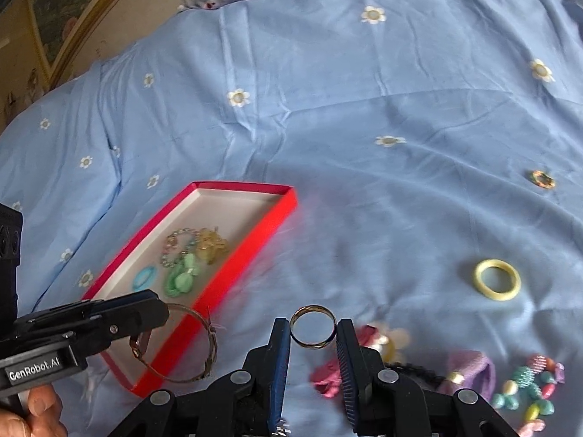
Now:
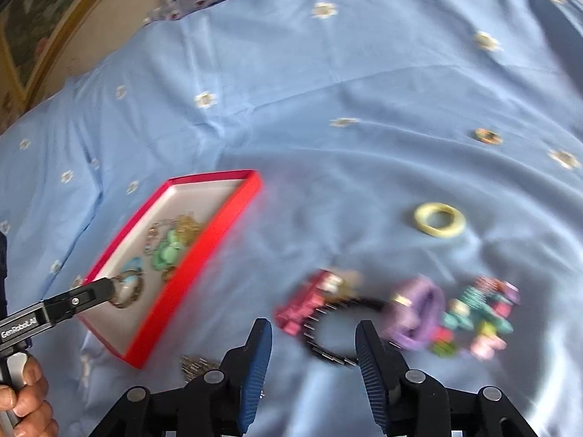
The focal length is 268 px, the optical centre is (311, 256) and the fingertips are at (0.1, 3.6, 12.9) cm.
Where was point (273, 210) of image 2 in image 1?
[310, 238]
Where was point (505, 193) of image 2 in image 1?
[561, 254]
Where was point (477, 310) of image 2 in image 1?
[524, 388]
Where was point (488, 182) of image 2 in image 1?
[545, 238]
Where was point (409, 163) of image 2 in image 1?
[464, 204]
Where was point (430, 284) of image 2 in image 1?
[483, 356]
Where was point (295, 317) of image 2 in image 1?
[334, 380]
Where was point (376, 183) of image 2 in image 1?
[429, 223]
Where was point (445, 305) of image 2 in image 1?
[497, 384]
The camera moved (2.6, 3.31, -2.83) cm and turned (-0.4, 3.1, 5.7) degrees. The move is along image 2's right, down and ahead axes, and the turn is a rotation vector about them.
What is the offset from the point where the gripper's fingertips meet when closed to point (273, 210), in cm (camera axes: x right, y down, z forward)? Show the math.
Same point in image 1: (310, 238)
Lens distortion: small
With the camera's turn undone = (310, 238) rotated by (0.4, -3.1, -5.7) degrees = (294, 237)
Disparity in y = 237 - 210 = 27 px
Pixels from centre = 237 - 256 = -19 px
Depth = (focal length * move down - pixels from centre * move ahead) / disparity = (268 * 3.31 - (-19) * (-2.83)) / 27 = (887.08 - 53.77) / 27 = 833.31 / 27 = 30.9 cm
Right of the camera = (x - centre x) * depth / focal length = (273 - 311) * 30.9 / 268 = -4.4 cm
Down from the camera = (y - centre y) * depth / focal length = (210 - 256) * 30.9 / 268 = -5.3 cm
From the fingertips = (right, down, depth) - fingertips = (-4.4, -5.3, 30.9) - (0.1, 3.6, 12.9) = (-4.5, -8.9, 18.0) cm
Between the fingers? no
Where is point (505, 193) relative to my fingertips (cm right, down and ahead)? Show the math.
Same point in image 1: (561, 254)
Lens distortion: too large to triangulate
Depth ~ 19.0 cm
Right of the camera ~ 17.5 cm
Down from the camera ~ -5.6 cm
From the fingertips = (right, down, depth) - fingertips = (17.5, -5.6, 19.0) - (0.1, 3.6, 12.9) = (17.4, -9.2, 6.1) cm
Between the fingers? no
